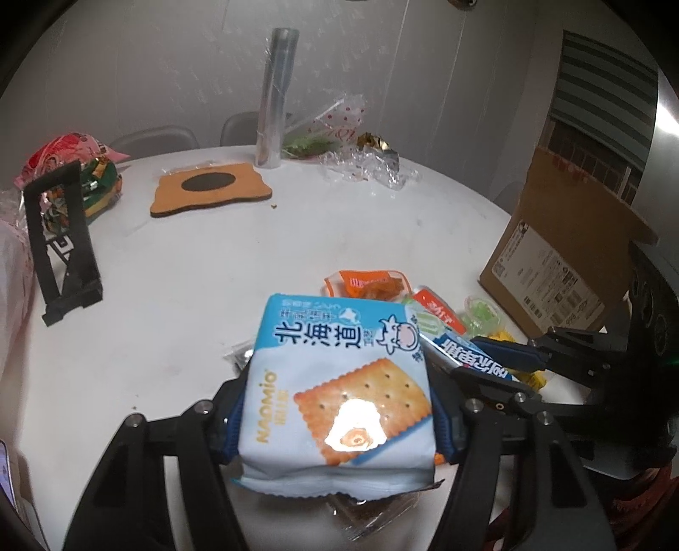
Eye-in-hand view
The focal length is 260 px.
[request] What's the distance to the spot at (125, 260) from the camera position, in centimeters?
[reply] Around 21.4 cm.
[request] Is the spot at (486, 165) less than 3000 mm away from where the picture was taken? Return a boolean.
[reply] True
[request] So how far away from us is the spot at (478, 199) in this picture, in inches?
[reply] About 24.0 in from the camera.
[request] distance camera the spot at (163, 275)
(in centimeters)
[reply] The camera is 21.1 cm from the spot at (163, 275).
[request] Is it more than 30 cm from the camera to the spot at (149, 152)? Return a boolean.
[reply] True
